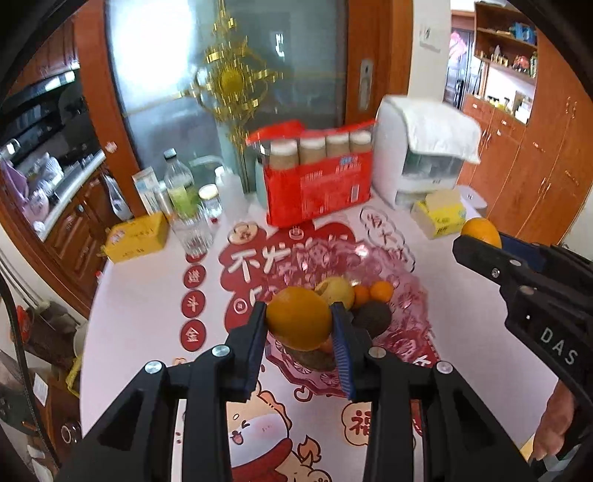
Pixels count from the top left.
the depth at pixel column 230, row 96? It's 452 mm away.
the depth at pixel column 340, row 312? It's 109 mm away.
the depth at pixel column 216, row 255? It's 491 mm away.
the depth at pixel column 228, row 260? It's 481 mm away.
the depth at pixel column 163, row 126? It's 462 mm away.
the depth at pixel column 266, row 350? It's 286 mm away.
